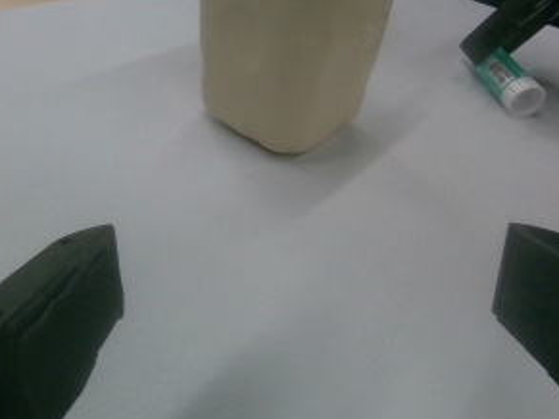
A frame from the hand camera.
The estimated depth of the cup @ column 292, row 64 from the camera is 19.6 cm.
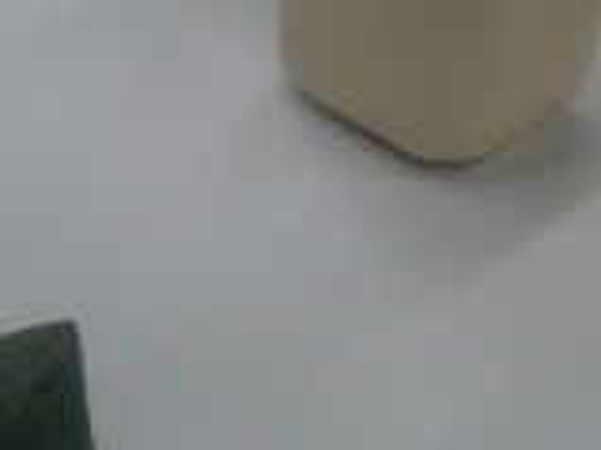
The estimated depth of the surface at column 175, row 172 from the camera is 23.7 cm.
